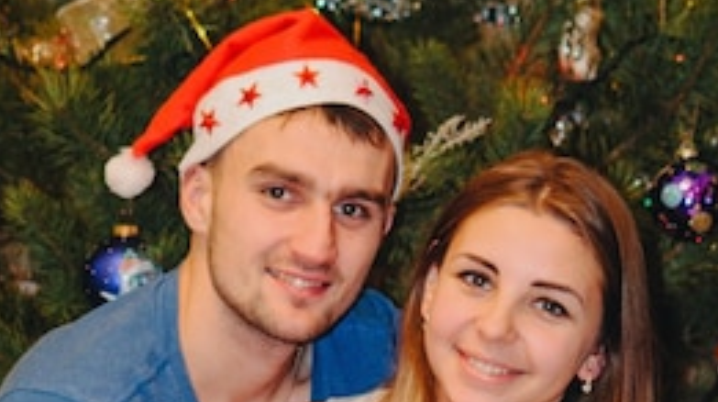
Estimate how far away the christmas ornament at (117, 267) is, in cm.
225.8
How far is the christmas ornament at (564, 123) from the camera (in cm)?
245.7
